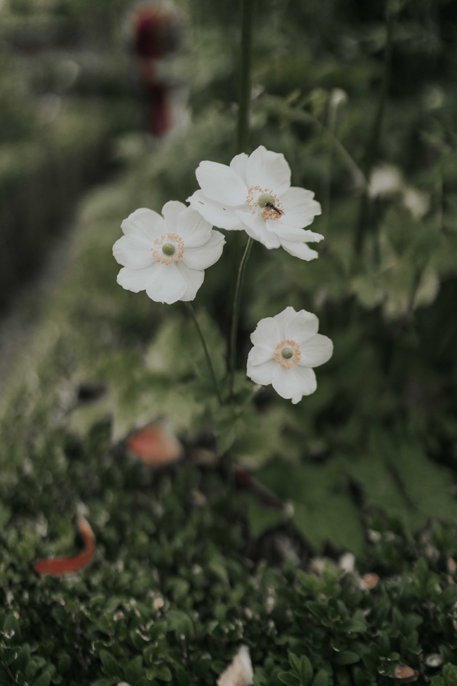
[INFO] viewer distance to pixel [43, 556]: 452 mm
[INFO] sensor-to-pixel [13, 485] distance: 535 mm
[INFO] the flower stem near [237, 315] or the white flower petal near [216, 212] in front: the white flower petal
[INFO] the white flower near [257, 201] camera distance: 320 mm
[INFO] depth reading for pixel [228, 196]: 318 mm
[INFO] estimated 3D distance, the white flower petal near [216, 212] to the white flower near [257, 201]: 25 mm
